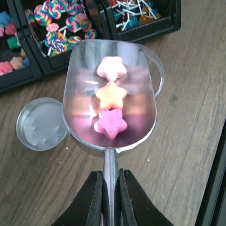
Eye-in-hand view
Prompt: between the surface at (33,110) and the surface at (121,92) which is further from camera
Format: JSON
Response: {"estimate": "surface at (33,110)"}

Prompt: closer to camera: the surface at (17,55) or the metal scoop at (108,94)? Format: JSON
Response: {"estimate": "metal scoop at (108,94)"}

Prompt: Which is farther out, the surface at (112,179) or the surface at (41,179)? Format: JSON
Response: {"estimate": "surface at (41,179)"}

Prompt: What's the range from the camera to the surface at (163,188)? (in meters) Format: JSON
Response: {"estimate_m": 0.272}

